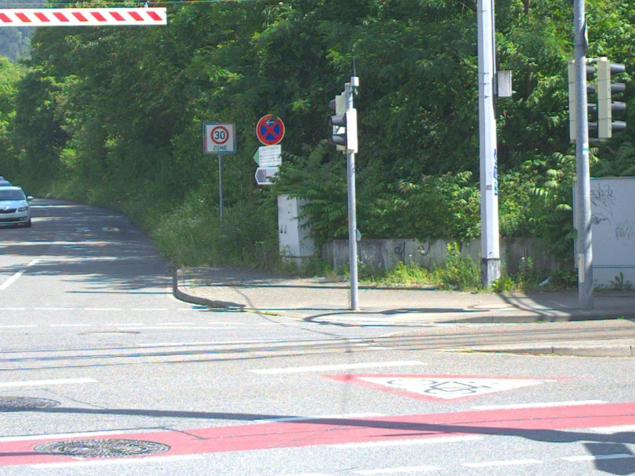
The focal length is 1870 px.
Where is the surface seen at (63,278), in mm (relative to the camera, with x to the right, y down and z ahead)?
(-4797, 757, 35188)

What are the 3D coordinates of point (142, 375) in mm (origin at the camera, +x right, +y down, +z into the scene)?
(-1505, 1175, 16006)

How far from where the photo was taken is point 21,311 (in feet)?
89.7

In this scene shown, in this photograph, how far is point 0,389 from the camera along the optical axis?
49.5ft

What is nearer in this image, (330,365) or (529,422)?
(529,422)

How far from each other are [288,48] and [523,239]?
7311mm

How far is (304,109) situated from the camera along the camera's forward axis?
36.8m

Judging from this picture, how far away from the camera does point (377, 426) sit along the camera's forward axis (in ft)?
42.9

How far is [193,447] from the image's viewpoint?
1203 cm

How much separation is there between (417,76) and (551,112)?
92.1 inches

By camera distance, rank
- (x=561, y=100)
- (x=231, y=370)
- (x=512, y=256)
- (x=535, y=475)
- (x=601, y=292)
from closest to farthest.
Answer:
(x=535, y=475), (x=231, y=370), (x=601, y=292), (x=512, y=256), (x=561, y=100)

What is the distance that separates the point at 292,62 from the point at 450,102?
13.8 feet

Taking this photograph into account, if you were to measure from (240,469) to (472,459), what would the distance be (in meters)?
1.47

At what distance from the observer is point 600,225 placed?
85.5 feet

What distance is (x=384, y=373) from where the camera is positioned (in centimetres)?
1606

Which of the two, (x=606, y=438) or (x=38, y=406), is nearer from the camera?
(x=606, y=438)

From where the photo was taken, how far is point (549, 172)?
31.7m

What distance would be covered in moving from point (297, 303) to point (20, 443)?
1622 cm

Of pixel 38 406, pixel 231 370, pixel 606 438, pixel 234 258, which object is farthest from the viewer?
pixel 234 258

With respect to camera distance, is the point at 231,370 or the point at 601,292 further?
the point at 601,292

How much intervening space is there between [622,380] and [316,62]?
20349mm

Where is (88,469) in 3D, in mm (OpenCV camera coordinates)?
(-1371, 1371, 11146)

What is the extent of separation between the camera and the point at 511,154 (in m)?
29.3
